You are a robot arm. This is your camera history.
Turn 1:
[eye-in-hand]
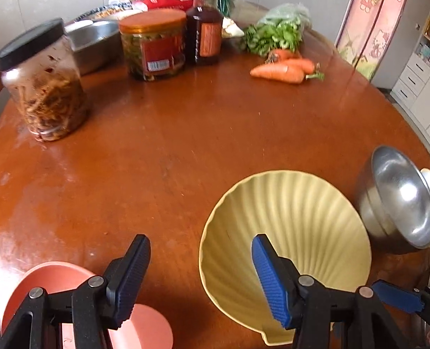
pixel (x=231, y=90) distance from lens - 0.296 m
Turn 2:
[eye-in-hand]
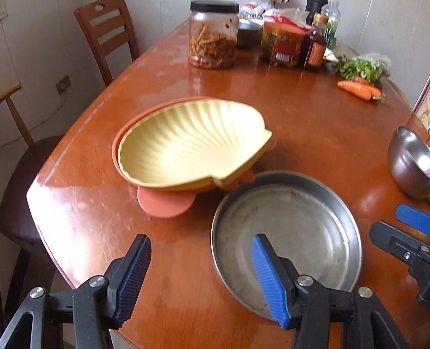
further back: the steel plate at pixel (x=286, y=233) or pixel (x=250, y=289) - The steel plate at pixel (x=286, y=233)
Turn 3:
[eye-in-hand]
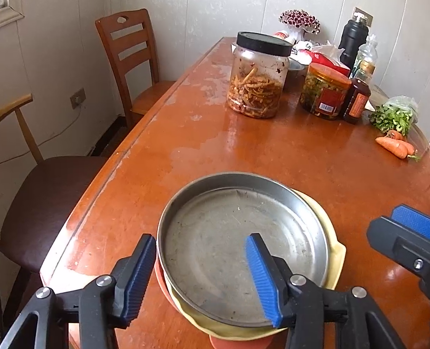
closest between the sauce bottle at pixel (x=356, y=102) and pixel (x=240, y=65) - Pixel (x=240, y=65)
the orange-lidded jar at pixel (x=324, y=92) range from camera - 0.372 m
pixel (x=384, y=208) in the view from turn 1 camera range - 0.135 m
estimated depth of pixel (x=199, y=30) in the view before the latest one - 0.332 m
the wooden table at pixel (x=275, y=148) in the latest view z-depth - 0.311 m
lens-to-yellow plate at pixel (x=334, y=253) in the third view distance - 0.145 m
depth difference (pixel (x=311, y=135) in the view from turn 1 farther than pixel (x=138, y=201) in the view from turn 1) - 0.073 m
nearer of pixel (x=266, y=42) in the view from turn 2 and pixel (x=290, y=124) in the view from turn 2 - Pixel (x=290, y=124) in the view from turn 2
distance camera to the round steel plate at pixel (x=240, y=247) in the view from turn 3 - 0.168 m
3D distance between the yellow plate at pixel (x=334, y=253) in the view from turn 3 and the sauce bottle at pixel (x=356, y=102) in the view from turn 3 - 0.390 m
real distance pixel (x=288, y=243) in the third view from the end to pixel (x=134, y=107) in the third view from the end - 0.240 m
